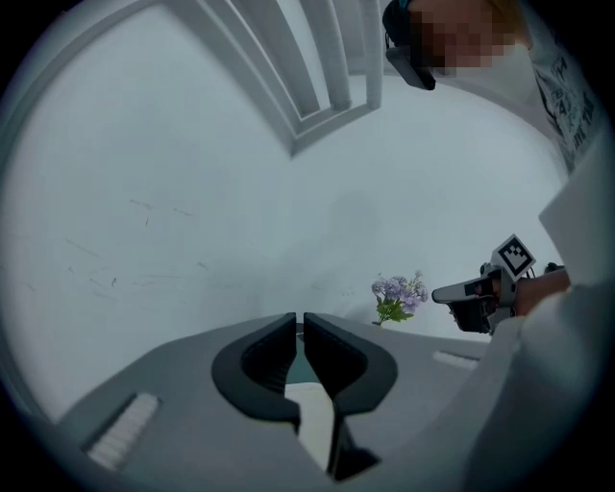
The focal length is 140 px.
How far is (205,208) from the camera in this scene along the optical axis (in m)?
0.376

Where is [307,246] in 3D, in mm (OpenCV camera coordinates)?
(4, 12, 721)

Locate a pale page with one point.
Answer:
[313,423]

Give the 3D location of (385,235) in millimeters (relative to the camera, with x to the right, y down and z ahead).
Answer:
(359, -38, 612)

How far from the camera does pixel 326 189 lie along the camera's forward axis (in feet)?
2.407

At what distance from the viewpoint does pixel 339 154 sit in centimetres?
74.0

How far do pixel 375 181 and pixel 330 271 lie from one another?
1.663ft

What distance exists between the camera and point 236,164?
1.515ft

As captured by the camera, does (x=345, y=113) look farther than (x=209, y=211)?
Yes

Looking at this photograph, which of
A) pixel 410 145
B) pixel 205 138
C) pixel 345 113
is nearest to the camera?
pixel 205 138

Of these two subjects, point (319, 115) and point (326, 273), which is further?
point (319, 115)

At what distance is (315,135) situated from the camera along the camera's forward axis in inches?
31.89

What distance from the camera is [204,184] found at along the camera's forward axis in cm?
35.7

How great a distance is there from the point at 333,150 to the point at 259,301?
0.937m

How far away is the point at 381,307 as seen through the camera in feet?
1.332

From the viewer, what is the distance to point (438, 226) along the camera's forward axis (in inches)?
21.10

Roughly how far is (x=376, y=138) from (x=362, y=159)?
0.184 m

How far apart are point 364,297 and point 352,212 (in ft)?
1.315
